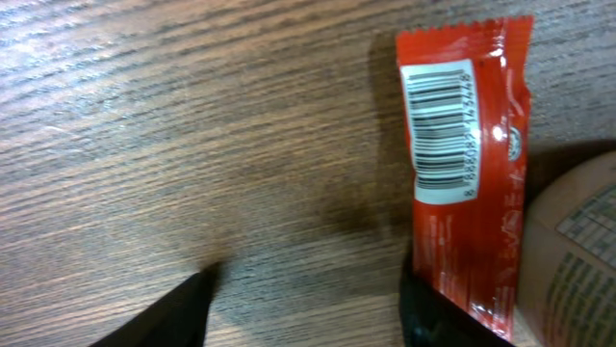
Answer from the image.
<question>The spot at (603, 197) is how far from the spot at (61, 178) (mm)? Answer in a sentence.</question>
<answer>The distance is about 132 mm.</answer>
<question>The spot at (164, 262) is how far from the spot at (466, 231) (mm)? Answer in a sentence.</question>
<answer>The distance is about 86 mm.</answer>
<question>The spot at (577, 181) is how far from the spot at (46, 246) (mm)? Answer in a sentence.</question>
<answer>The distance is about 146 mm.</answer>
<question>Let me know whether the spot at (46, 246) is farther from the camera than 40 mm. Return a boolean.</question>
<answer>True</answer>
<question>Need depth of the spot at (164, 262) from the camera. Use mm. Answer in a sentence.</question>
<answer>It's 93 mm away.</answer>
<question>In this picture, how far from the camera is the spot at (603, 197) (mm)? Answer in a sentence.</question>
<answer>It's roughly 68 mm from the lens.</answer>
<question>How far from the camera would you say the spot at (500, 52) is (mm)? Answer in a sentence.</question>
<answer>The camera is 64 mm from the spot at (500, 52).</answer>
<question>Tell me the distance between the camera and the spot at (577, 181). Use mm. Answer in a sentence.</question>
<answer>I'd say 77 mm.</answer>
